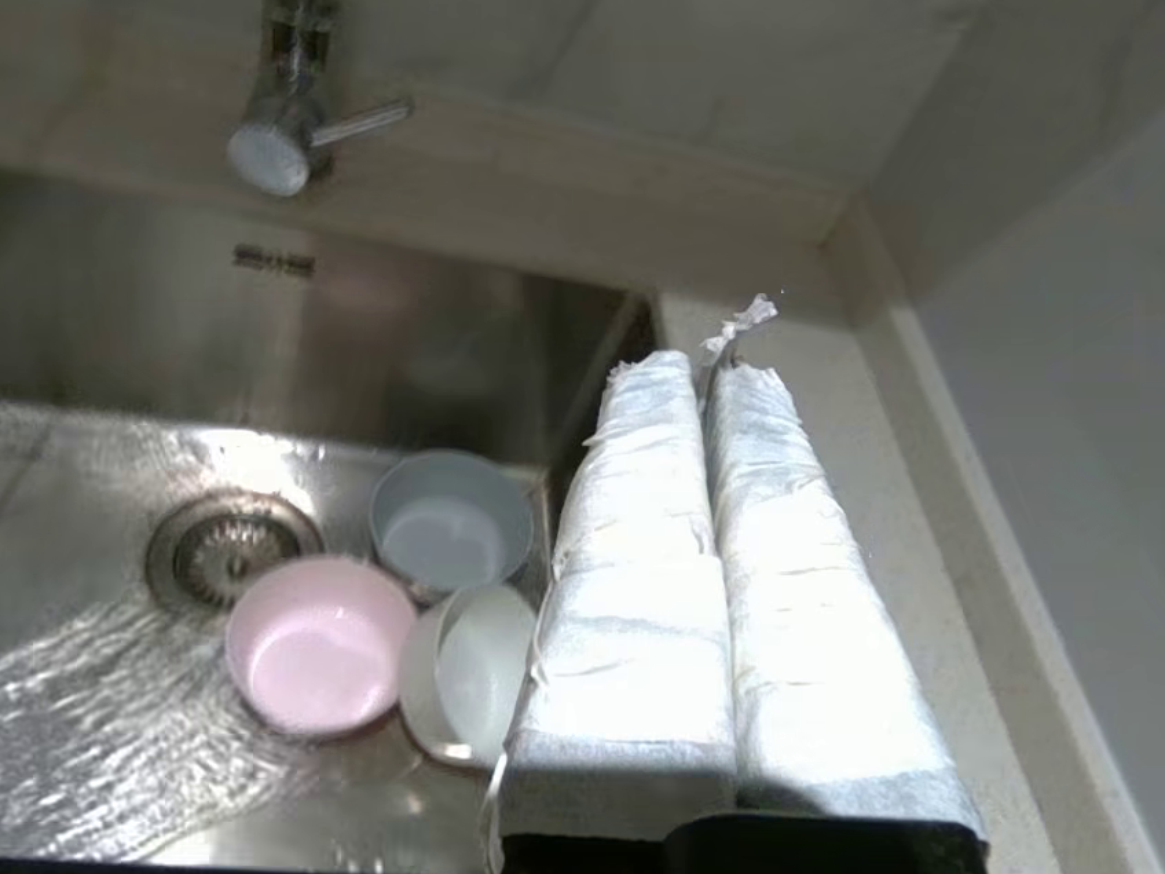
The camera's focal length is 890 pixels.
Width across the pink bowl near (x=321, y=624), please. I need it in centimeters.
11.6cm
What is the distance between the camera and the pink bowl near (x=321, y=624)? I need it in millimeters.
625mm
